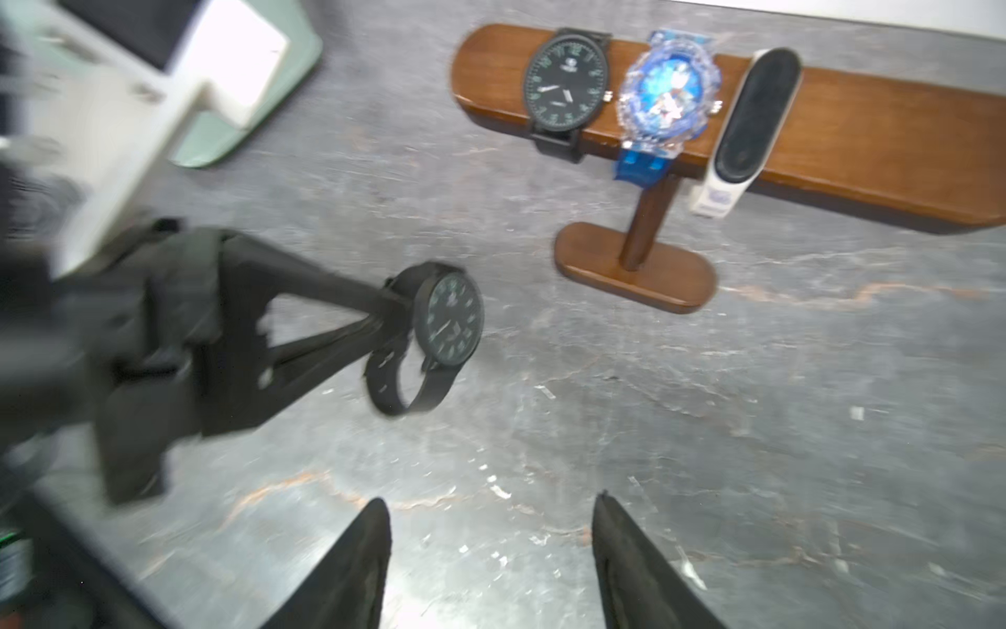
Which side edge of the image is the blue watch at (668, 103) close to, right or left?
right
If this image were displayed mirrored, would the blue watch at (668, 103) show up on the right or left half?
left
